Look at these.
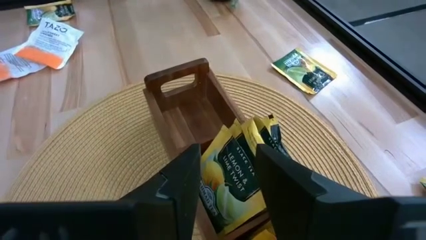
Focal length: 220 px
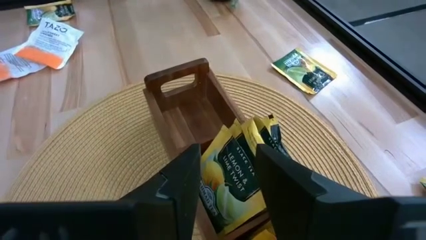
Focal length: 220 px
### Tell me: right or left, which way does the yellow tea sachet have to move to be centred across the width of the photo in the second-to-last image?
left

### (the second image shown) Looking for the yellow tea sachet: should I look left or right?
right

